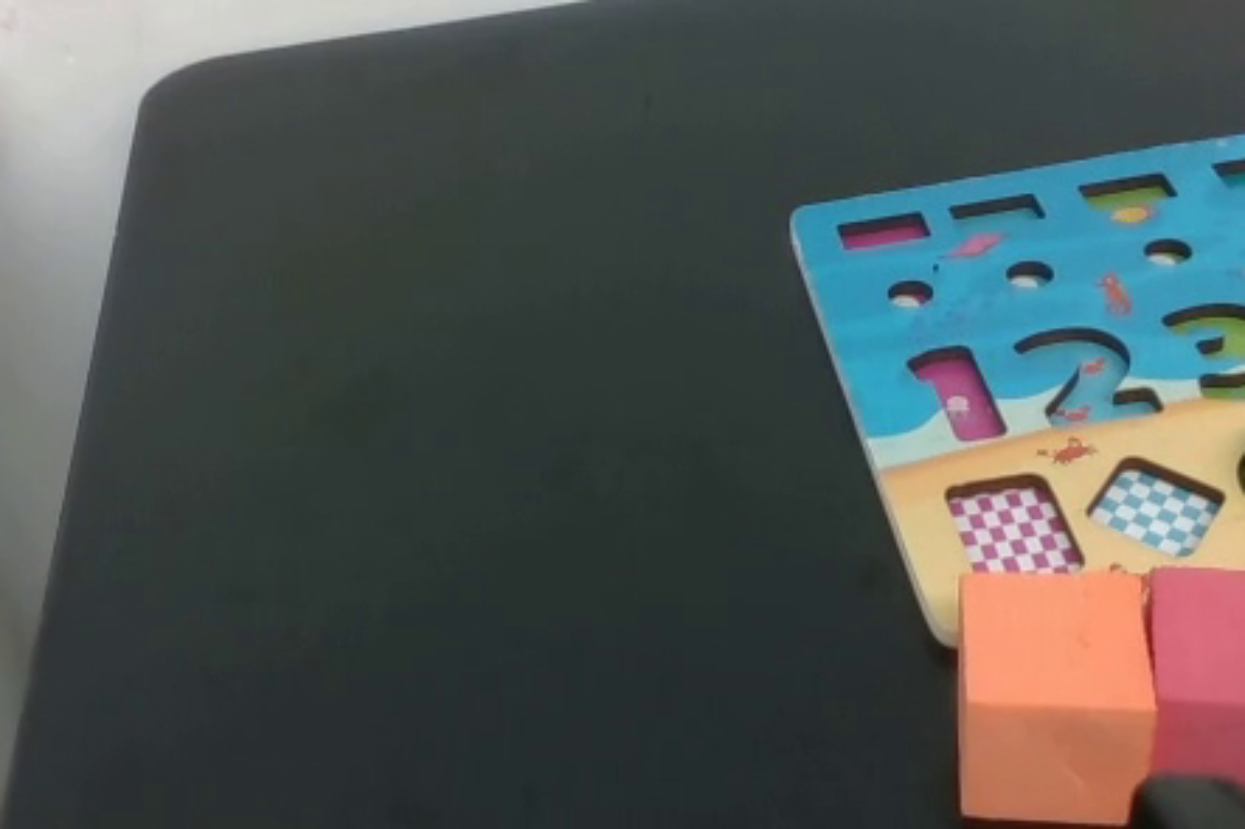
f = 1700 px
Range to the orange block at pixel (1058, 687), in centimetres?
~30.4 centimetres.
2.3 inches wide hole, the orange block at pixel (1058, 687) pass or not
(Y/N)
Y.
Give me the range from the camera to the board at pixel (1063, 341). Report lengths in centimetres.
~42.6 centimetres.
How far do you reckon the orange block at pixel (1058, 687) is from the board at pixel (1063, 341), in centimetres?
~14.4 centimetres.
